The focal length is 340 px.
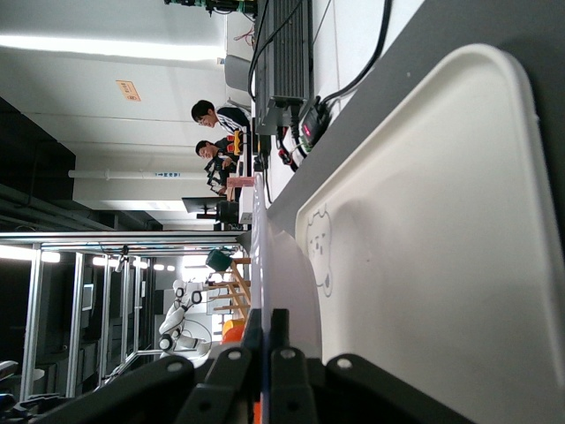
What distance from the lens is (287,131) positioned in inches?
24.12

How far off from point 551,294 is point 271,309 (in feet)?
0.346

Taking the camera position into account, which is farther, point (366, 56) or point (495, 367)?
point (366, 56)

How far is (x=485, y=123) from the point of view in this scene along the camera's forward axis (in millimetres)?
142

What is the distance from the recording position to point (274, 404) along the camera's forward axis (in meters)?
0.088

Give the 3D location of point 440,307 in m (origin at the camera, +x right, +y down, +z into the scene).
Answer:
(0.078, 0.047, 0.171)

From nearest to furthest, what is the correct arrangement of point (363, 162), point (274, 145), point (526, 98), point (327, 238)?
point (526, 98)
point (363, 162)
point (327, 238)
point (274, 145)

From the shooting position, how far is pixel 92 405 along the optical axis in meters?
0.095

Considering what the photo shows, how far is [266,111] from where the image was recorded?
0.540 m

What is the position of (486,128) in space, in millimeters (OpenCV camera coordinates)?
(84, -35, 141)

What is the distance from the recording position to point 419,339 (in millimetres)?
188

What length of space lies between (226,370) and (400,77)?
20.1 centimetres

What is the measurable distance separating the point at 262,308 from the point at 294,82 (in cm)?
39.6

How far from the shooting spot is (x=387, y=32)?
0.257 meters

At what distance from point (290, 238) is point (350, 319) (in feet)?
0.407

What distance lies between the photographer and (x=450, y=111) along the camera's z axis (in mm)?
164

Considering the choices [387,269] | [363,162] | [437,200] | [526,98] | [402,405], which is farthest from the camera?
[363,162]

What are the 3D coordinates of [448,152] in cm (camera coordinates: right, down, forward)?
(7.9, -3.0, 16.6)

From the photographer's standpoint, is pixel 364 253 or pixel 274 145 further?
pixel 274 145

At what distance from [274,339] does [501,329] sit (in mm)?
88

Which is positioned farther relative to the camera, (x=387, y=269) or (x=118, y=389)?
(x=387, y=269)

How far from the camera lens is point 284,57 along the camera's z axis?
479mm

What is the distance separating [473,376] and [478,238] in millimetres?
60
